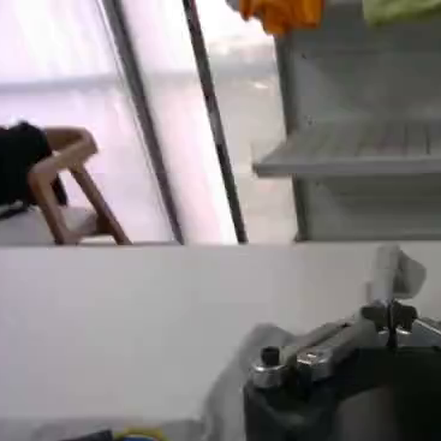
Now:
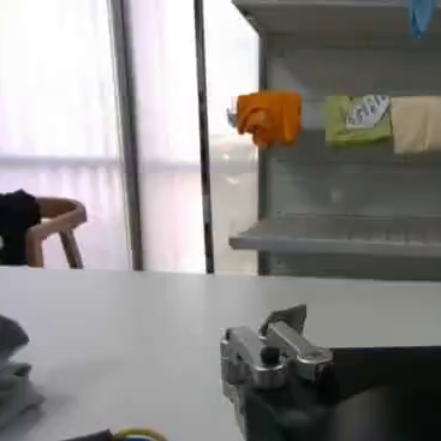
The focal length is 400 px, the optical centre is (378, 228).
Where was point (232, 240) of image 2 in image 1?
[256, 168]
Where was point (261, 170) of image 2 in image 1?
[281, 68]
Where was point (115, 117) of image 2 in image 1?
[103, 19]
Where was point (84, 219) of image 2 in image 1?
[94, 151]
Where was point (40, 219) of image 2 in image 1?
[52, 152]
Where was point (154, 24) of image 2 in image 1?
out of view
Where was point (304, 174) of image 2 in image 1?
[337, 71]
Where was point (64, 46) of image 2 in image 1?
out of view
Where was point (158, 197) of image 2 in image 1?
[172, 116]
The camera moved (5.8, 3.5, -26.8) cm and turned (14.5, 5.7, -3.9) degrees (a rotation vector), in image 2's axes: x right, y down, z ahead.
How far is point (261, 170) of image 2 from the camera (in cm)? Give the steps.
Same point in image 1: (281, 68)
Lens distortion: small
Corrected for the turn = (281, 68) rotated by (-14.5, -5.7, 3.9) degrees = (253, 167)
Disparity in x = 253 - 261 = -8 px, too small to triangulate
Depth: about 153.6 cm
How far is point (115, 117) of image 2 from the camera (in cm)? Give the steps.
Same point in image 1: (103, 19)
Lens distortion: small
Corrected for the turn = (103, 19) rotated by (-14.5, -5.7, 3.9) degrees = (84, 107)
Disparity in x = 84 - 115 = -31 px
Pixels from centre = 84 - 378 = -294 px
Depth = (focal length * move right - pixels from centre * move ahead) / disparity = (400 * 5.8 - (-294) * (-26.8)) / (-31) = (2320 - 7879.2) / (-31) = -5559.2 / (-31) = 179.3 cm
